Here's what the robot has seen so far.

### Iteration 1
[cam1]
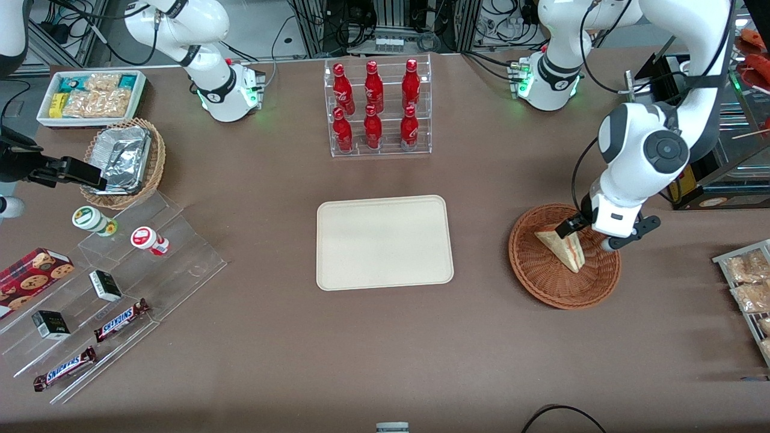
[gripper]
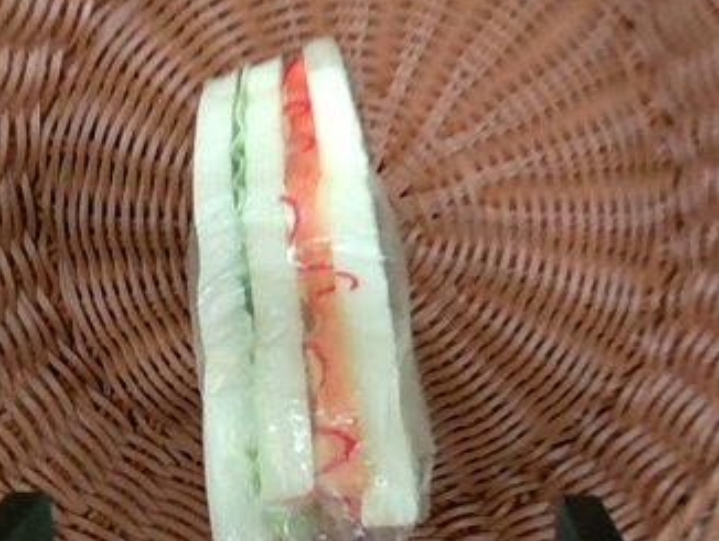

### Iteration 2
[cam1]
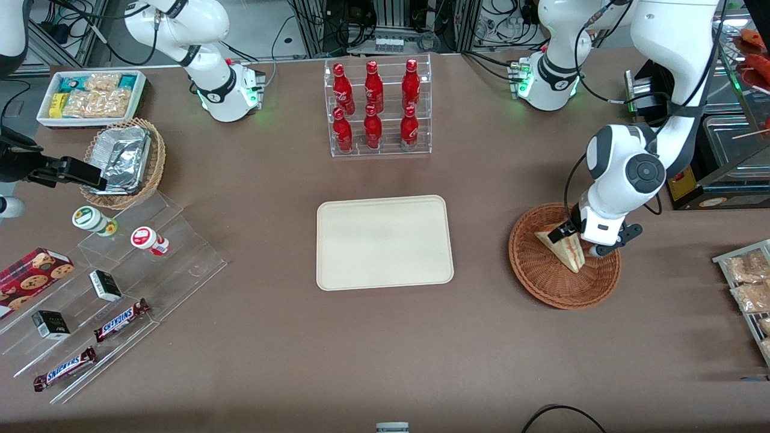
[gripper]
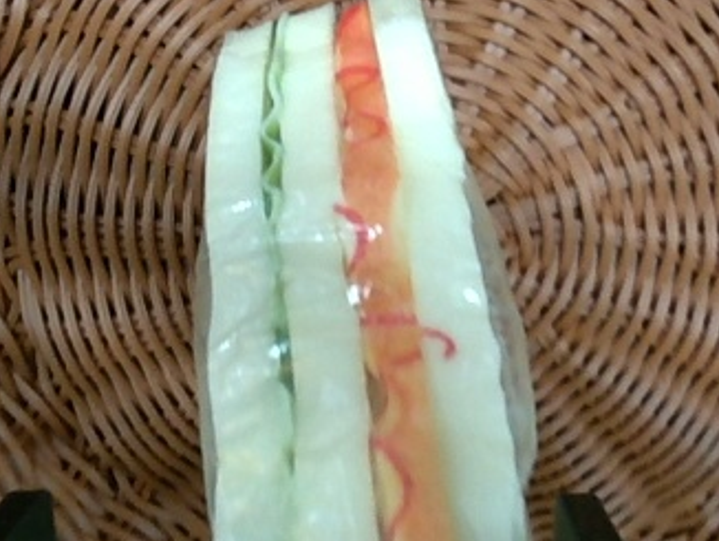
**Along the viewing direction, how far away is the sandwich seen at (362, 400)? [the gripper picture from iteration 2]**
133 mm

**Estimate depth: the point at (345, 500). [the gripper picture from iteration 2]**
127 mm

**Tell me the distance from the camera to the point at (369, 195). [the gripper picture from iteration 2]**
147 mm

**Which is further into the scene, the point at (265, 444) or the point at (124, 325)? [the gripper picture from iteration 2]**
the point at (124, 325)

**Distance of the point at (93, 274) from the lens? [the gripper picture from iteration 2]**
222 mm

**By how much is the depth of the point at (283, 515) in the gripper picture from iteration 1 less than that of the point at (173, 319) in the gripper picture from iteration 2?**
32 mm

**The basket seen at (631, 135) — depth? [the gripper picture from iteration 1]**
280 mm

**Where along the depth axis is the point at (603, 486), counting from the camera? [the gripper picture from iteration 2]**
229 mm

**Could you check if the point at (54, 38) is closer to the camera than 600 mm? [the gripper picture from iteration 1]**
yep

